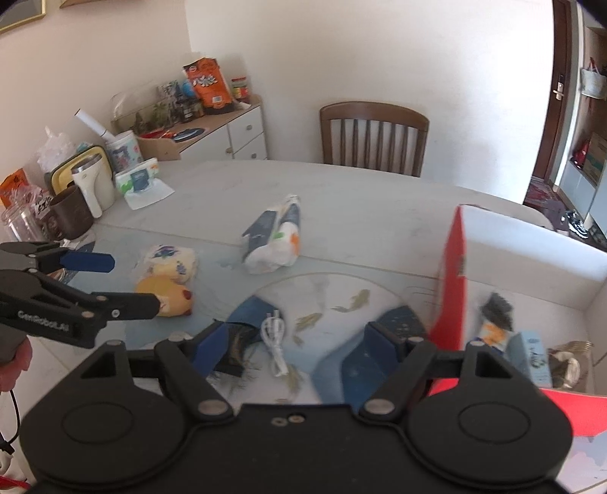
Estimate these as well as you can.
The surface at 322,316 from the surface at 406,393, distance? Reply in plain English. The direct distance between the surface at 322,316 and the surface at 406,393 works out to 27 centimetres.
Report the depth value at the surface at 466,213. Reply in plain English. From where the picture was taken, the surface at 466,213 is about 28 centimetres away.
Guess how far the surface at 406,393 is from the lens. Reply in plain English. In camera coordinates, the surface at 406,393 has a depth of 6 centimetres.
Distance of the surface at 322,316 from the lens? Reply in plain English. The surface at 322,316 has a depth from the camera of 32 centimetres.
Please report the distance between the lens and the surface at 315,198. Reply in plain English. Looking through the camera, the surface at 315,198 is about 51 centimetres away.
